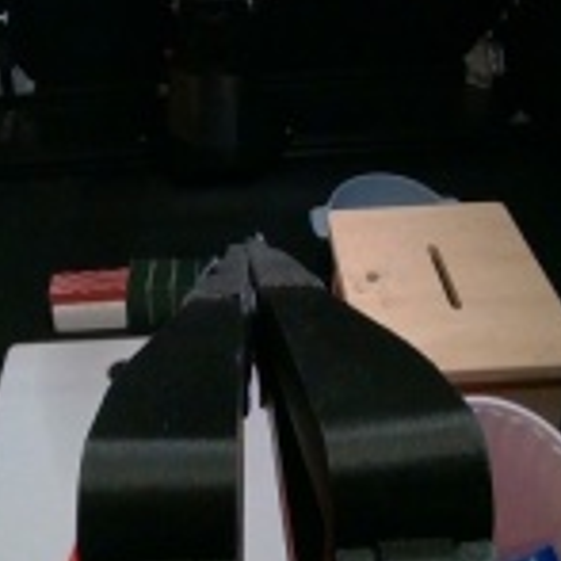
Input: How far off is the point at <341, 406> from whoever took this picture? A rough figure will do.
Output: roughly 82 mm
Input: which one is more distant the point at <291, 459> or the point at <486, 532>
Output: the point at <291, 459>
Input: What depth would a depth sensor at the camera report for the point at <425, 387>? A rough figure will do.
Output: roughly 86 mm
